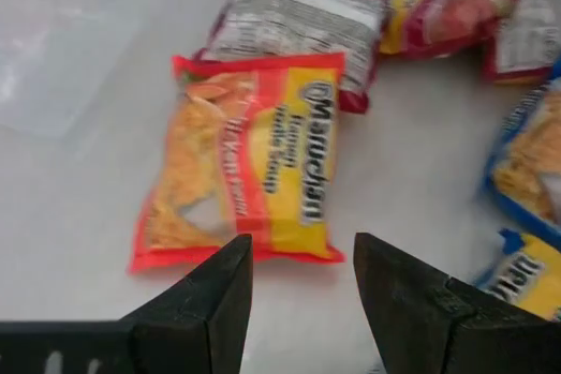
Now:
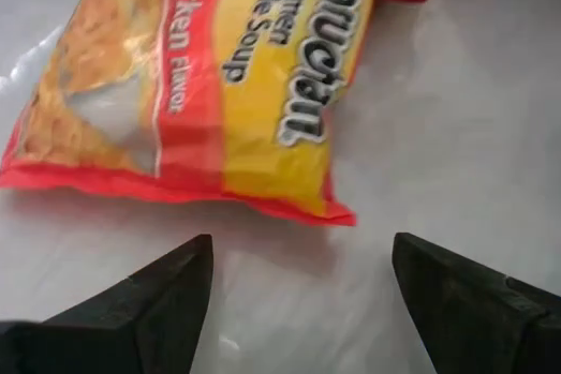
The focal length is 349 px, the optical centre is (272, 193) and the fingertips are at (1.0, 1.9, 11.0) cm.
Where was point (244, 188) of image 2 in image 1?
[282, 249]
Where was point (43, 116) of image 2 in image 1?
[162, 222]
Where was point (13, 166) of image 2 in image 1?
[146, 252]
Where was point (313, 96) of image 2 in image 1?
[314, 196]
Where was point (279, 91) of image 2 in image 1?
[296, 195]
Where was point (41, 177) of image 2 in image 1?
[164, 256]
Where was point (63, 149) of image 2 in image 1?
[176, 239]
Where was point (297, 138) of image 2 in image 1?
[309, 220]
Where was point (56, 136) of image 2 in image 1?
[171, 232]
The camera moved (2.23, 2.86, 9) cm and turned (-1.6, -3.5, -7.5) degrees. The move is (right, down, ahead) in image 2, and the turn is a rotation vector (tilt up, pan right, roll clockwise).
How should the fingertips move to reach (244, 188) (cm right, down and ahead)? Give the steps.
In image 1: (282, 249)
Lens distortion: small
Without the rotation = (282, 249) rotated by (1.6, 3.5, 7.5) degrees = (296, 241)
Disparity in y = 241 - 188 = 53 px
Pixels from centre = 241 - 193 = 48 px
Depth = (focal length * move down - pixels from centre * move ahead) / disparity = (349 * 2.86 - 48 * 9) / 53 = (998.14 - 432) / 53 = 566.14 / 53 = 10.7 cm
Right of the camera = (x - centre x) * depth / focal length = (244 - 272) * 10.7 / 349 = -0.9 cm
Down from the camera = (y - centre y) * depth / focal length = (188 - 193) * 10.7 / 349 = -0.2 cm
From the fingertips = (right, down, depth) - fingertips = (-0.9, -0.2, 10.7) - (1.0, 1.9, 11.0) = (-1.9, -2.1, -0.3) cm
Between the fingers? no
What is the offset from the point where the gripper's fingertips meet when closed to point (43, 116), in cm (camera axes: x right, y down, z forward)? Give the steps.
In image 1: (162, 222)
Lens distortion: small
Without the rotation = (162, 222) rotated by (1.6, 3.5, 7.5) degrees = (183, 199)
Disparity in x = 183 - 43 = 140 px
Pixels from centre = 183 - 272 = -89 px
Depth = (focal length * move right - pixels from centre * move ahead) / disparity = (349 * 2.23 - (-89) * 9) / 140 = (778.27 - (-801)) / 140 = 1579.27 / 140 = 11.3 cm
Right of the camera = (x - centre x) * depth / focal length = (43 - 272) * 11.3 / 349 = -7.4 cm
Down from the camera = (y - centre y) * depth / focal length = (116 - 193) * 11.3 / 349 = -2.5 cm
From the fingertips = (right, down, depth) - fingertips = (-7.4, -2.5, 11.3) - (1.0, 1.9, 11.0) = (-8.4, -4.4, 0.3) cm
Between the fingers? no
